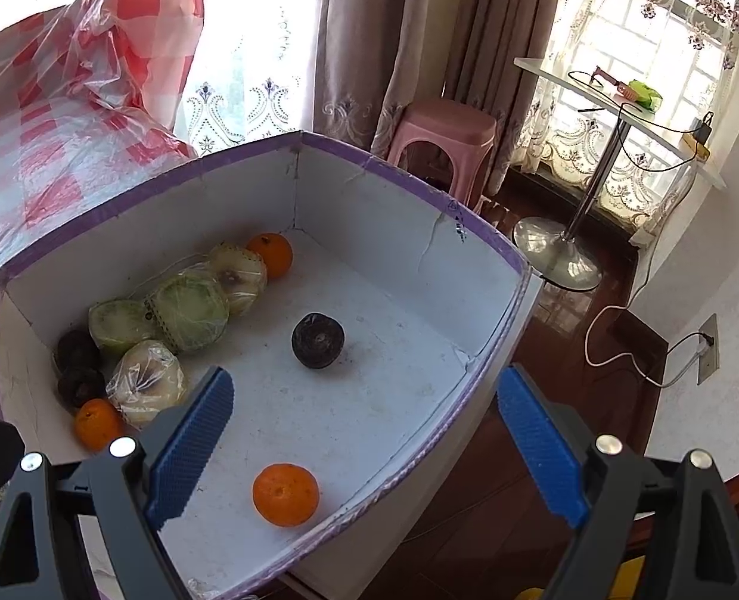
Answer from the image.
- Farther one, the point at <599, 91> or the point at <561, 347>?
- I think the point at <561, 347>.
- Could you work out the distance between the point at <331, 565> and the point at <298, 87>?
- Approximately 47.2 in.
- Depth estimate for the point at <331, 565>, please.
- The point at <331, 565> sits about 7.8 in away.
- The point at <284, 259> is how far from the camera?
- That's 12.9 in.
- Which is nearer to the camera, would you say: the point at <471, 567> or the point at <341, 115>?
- The point at <471, 567>, by the look of it.
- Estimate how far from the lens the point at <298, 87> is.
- Depth: 40.0 in.
